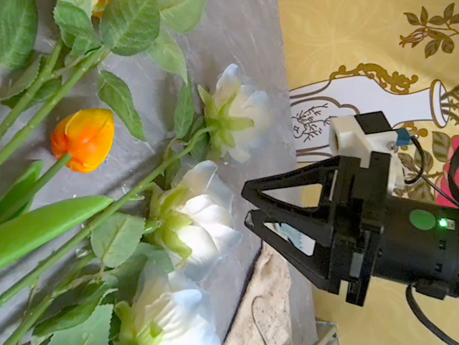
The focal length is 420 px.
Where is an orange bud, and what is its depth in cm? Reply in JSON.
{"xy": [82, 136], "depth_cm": 25.5}
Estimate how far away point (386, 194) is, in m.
0.28
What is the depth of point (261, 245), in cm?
49.5
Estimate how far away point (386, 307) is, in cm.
64.5
